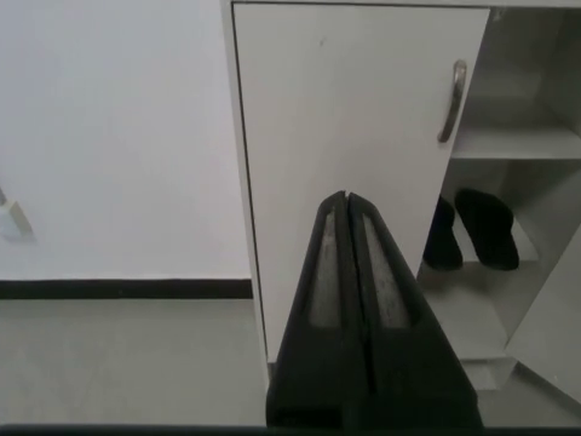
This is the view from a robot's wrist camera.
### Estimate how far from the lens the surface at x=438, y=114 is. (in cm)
40.3

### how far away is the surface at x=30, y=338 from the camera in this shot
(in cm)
91.3

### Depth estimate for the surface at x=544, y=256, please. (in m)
0.621

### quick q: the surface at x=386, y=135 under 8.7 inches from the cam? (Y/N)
N

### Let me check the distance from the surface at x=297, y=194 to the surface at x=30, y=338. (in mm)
794

